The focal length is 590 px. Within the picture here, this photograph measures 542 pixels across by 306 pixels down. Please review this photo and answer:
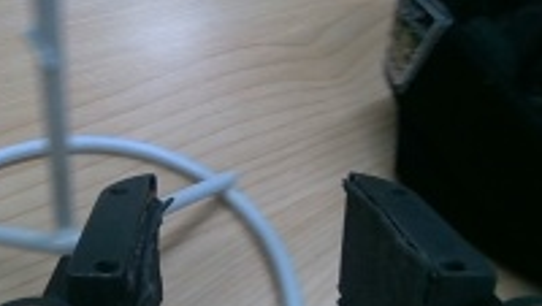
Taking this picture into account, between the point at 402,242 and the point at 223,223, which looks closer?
the point at 402,242

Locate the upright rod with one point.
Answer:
(47, 28)

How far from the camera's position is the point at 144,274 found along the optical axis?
82mm

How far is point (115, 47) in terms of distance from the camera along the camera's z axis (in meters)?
0.259

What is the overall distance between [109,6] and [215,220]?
0.134m

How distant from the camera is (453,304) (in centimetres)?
7.6

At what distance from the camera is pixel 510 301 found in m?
0.075

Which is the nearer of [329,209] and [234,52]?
[329,209]

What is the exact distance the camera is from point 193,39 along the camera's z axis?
10.76 inches

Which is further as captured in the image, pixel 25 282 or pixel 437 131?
pixel 437 131

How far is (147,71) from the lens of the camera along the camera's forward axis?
0.252 m

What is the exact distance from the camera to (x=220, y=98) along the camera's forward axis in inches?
9.77

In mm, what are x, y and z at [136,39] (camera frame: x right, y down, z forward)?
(-62, -52, 266)

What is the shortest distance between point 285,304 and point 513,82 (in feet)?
0.322

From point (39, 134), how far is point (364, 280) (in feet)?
0.526

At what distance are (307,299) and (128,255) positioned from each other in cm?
12.3

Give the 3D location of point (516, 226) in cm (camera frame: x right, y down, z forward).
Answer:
(7.9, 2.4, 20.5)

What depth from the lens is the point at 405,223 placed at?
0.087m
